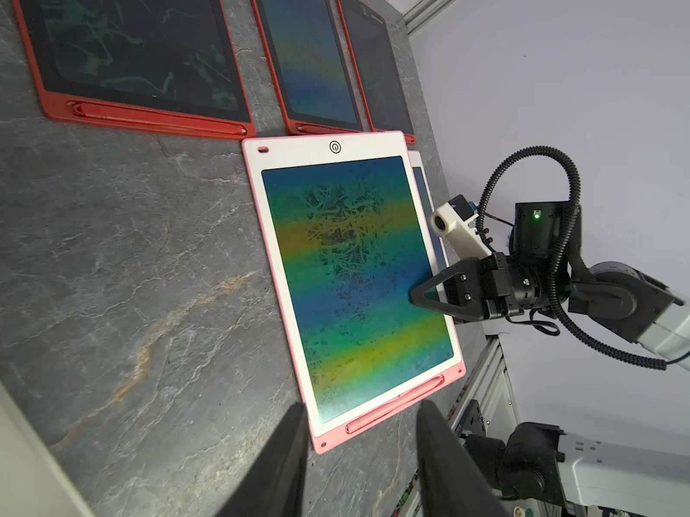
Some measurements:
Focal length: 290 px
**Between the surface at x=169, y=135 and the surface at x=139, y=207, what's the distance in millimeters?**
60 mm.

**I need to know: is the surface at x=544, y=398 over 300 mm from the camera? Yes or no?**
Yes.

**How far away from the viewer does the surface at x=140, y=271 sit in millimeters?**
202 mm.

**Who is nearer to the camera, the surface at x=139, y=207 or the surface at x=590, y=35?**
The surface at x=139, y=207.

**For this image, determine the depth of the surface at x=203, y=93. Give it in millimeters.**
252 mm.

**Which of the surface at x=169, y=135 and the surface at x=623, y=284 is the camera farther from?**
The surface at x=623, y=284.

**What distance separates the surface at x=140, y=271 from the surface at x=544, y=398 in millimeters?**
831 mm.

